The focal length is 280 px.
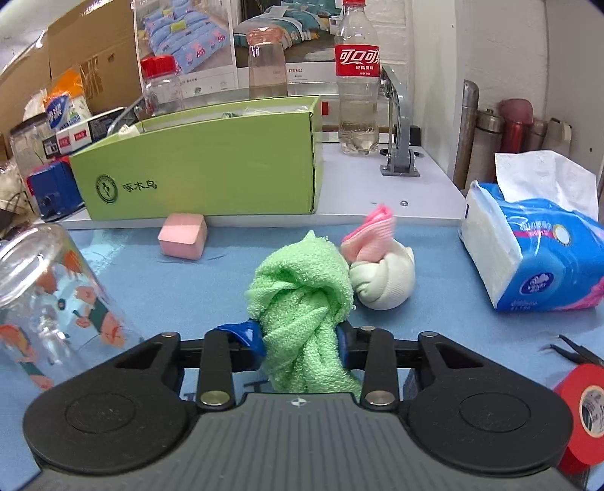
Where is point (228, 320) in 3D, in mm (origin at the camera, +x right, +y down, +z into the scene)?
(-47, 46, 174)

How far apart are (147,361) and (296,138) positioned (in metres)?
0.181

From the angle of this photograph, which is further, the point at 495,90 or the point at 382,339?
the point at 495,90

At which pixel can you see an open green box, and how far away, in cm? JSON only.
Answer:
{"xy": [211, 178], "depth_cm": 23.1}

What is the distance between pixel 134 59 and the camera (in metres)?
0.403

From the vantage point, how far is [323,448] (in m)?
0.042

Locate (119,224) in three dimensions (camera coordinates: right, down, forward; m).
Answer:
(-0.214, -0.029, 0.281)

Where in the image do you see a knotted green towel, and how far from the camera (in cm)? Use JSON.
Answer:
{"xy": [302, 302], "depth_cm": 11.3}

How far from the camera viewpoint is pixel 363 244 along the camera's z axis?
17.4cm

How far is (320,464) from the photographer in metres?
0.038

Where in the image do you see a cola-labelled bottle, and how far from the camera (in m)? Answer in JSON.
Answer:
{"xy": [357, 87], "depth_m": 0.320}

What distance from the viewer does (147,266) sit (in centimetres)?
22.5

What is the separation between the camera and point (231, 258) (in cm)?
22.5

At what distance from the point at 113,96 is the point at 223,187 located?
500 millimetres

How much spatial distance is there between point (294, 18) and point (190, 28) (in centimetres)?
19.1

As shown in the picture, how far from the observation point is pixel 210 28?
370 millimetres

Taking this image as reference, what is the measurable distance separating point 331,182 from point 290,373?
0.237 metres

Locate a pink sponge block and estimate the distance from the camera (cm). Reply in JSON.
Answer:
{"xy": [183, 236], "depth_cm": 22.5}

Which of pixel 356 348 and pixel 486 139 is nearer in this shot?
pixel 356 348

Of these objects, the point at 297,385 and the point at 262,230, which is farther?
the point at 262,230

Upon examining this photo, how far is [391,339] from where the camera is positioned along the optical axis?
86 mm
